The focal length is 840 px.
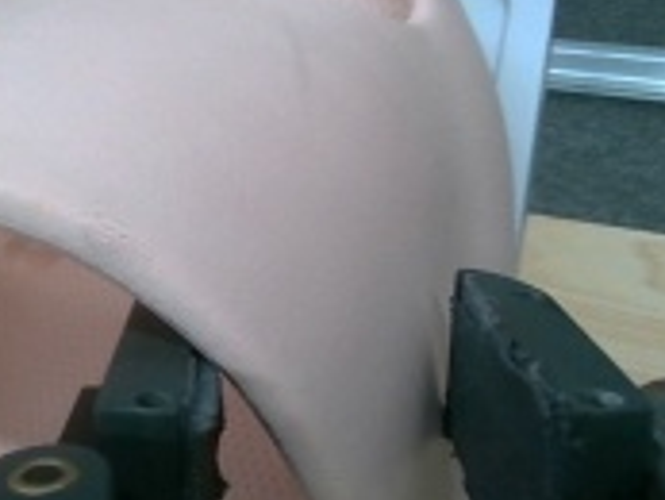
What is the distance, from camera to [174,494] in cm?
7.2

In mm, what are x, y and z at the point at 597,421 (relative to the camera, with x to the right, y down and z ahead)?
(23, 15, 73)

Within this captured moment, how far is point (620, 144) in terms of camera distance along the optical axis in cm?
115.2

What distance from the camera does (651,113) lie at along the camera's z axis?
1172 mm

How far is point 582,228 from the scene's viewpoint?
0.356 metres

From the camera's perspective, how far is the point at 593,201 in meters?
1.112

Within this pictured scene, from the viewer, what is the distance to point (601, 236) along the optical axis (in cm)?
35.3

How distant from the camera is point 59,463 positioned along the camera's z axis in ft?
0.226

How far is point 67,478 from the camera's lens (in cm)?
6.7

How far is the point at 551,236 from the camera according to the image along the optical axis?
1.171 ft
